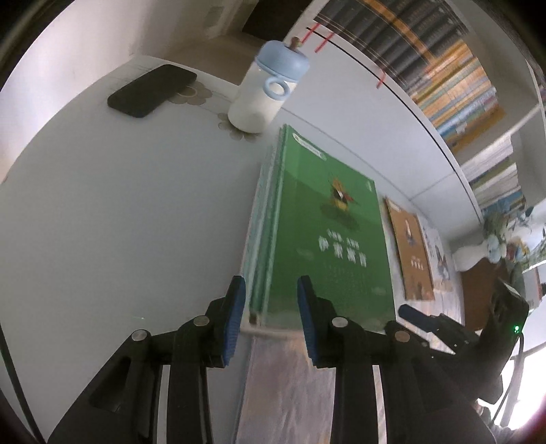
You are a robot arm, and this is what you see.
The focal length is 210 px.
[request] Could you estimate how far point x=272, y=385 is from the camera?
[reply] 6.0 in
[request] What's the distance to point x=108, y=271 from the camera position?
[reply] 5.3 in
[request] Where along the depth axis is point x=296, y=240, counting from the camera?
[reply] 6.7 in
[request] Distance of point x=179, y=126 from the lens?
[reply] 9.2 in
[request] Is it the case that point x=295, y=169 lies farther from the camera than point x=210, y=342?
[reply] Yes
